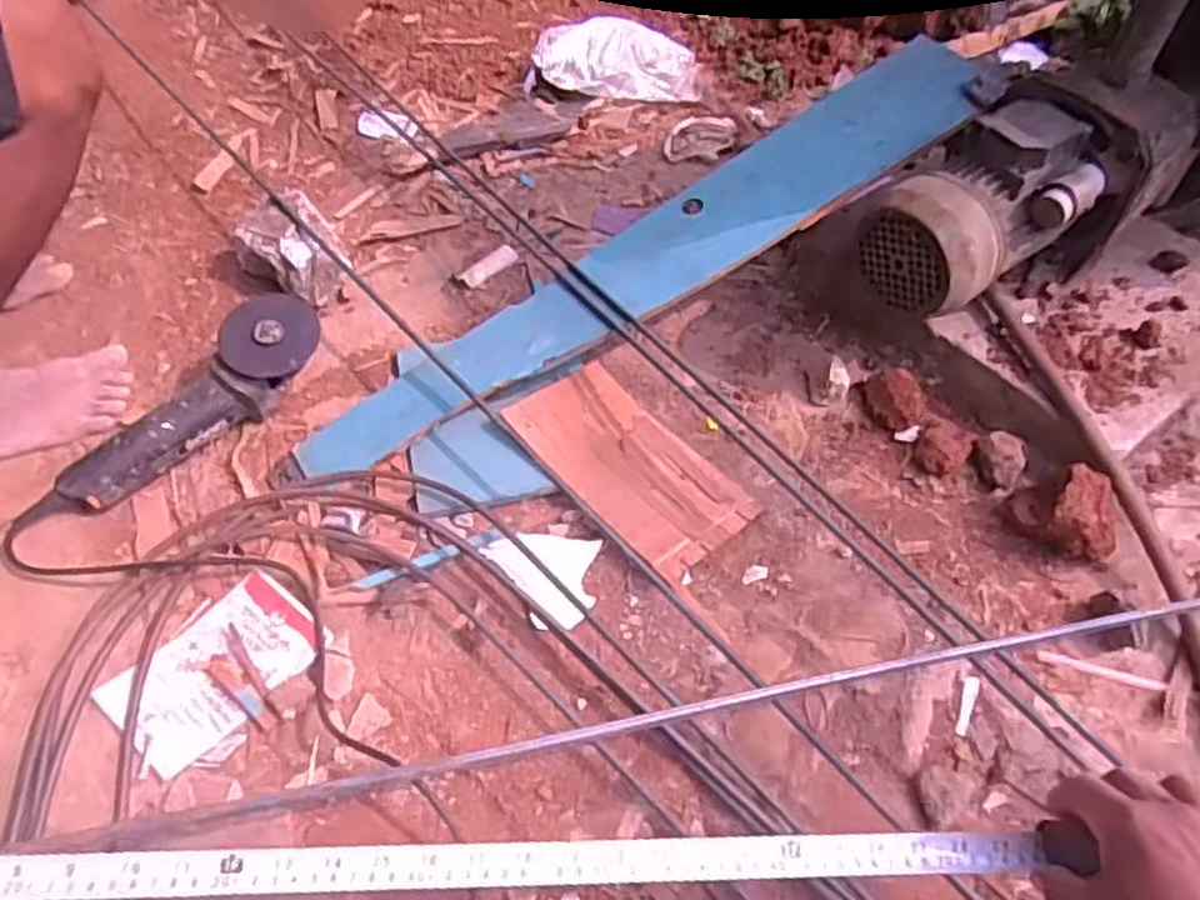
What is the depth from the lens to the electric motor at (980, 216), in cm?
84.9
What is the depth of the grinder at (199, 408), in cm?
86.8
